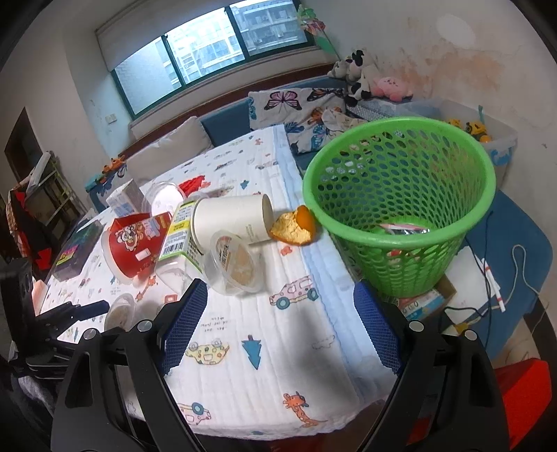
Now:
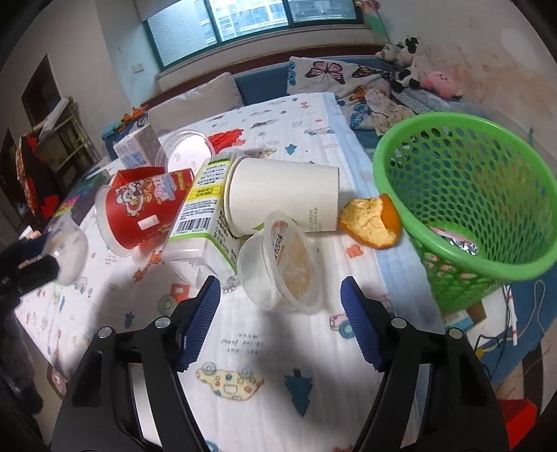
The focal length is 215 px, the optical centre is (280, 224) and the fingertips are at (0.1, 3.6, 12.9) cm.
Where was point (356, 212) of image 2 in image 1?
[285, 223]
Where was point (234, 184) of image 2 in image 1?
[196, 218]
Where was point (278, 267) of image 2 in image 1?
[227, 267]
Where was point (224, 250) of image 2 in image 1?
[195, 262]
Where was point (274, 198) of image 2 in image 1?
[223, 223]
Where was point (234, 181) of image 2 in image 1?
[196, 216]
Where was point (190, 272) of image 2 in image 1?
[175, 282]
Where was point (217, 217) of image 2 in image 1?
[188, 241]
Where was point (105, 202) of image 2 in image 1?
[109, 242]
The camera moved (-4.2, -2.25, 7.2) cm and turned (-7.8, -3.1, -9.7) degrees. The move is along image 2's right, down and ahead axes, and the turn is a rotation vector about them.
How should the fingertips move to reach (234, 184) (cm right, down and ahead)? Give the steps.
Match in image 1: (196, 218)
Lens distortion: too large to triangulate
Estimated depth ~ 15.7 cm
Right of the camera = (x - centre x) * depth / focal length = (234 - 280) * 15.7 / 215 = -3.4 cm
Down from the camera = (y - centre y) * depth / focal length = (184 - 224) * 15.7 / 215 = -2.9 cm
From the fingertips = (right, down, depth) - fingertips = (-3.4, -2.9, 15.7) - (0.1, 3.6, 12.9) = (-3.5, -6.5, 2.8) cm
Between the fingers? no
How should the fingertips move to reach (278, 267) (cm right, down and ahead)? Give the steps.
Match in image 1: (227, 267)
Lens distortion: small
With the camera's turn undone = (227, 267) rotated by (7.8, 3.1, 9.7) degrees = (236, 229)
Shift in x = 236 - 278 = -42 px
Pixels from centre = 236 - 280 = -44 px
Depth = (focal length * move right - pixels from centre * move ahead) / shift = (215 * (-4.2) - (-44) * 7.2) / (-42) = (-903 - (-316.8)) / (-42) = -586.2 / (-42) = 14.0 cm
Right of the camera = (x - centre x) * depth / focal length = (278 - 280) * 14.0 / 215 = -0.1 cm
Down from the camera = (y - centre y) * depth / focal length = (267 - 224) * 14.0 / 215 = 2.8 cm
From the fingertips = (right, down, depth) - fingertips = (-0.1, 2.8, 14.0) - (0.1, 3.6, 12.9) = (-0.2, -0.8, 1.1) cm
Between the fingers? maybe
